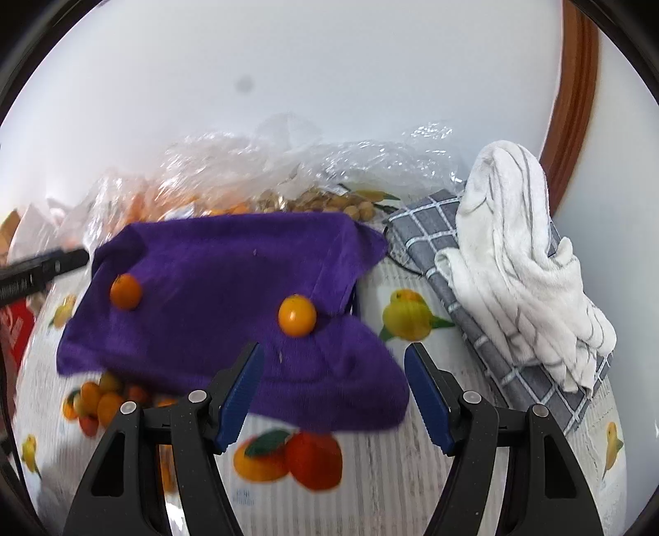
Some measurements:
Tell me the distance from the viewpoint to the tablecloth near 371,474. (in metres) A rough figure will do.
Its depth is about 0.14 m.
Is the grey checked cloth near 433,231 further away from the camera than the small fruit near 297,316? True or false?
true
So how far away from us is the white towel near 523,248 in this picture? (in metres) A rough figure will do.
The depth is 0.18 m.
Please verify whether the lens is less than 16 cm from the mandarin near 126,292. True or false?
false
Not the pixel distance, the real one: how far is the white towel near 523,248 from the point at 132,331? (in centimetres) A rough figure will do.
Looks like 40 cm.
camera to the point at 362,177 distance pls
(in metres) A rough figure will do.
Approximately 0.27 m.
